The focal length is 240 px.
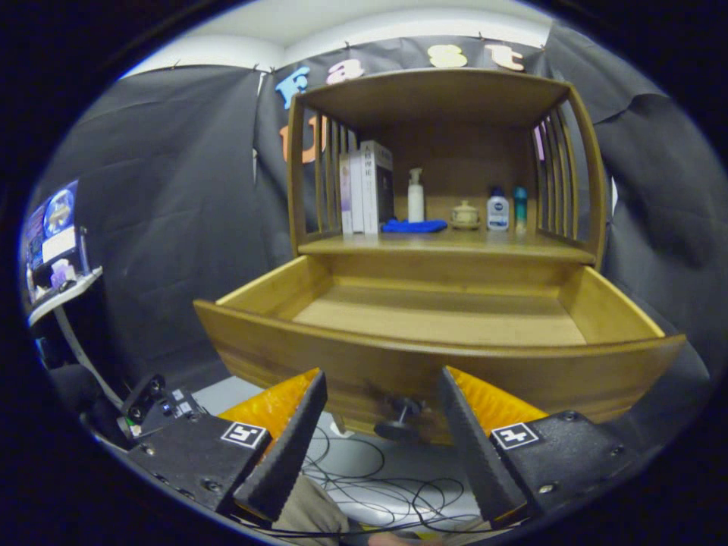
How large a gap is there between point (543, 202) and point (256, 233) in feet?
3.971

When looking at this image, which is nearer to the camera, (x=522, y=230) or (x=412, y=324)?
(x=412, y=324)

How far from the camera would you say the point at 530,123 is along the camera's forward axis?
408mm

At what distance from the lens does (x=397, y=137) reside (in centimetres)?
62.3

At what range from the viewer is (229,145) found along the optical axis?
0.891 m

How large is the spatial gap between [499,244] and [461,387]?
333 millimetres

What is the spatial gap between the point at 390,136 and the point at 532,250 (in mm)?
574

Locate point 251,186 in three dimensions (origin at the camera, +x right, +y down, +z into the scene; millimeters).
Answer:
(-577, -492, 1063)

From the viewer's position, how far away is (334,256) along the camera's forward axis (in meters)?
0.527

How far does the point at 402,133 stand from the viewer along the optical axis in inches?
24.16

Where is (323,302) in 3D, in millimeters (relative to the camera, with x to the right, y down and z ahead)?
(-78, 65, 461)

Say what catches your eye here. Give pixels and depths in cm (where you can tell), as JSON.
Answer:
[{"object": "teal bottle", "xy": [520, 206], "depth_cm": 53.9}, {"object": "screen", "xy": [51, 243]}, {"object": "countertop", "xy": [450, 244], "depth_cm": 37.6}, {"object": "small lidded jar", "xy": [465, 214], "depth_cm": 56.6}, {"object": "white pump bottle", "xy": [416, 196], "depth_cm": 62.3}, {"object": "blue cloth", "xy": [414, 227], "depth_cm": 56.2}]

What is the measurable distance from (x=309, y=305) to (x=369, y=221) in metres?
0.277

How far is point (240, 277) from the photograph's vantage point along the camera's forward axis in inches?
43.61

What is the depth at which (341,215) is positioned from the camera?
610mm

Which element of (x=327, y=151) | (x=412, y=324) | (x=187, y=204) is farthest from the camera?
(x=187, y=204)

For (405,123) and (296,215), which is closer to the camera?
(296,215)

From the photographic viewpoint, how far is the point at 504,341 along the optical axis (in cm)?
27.4
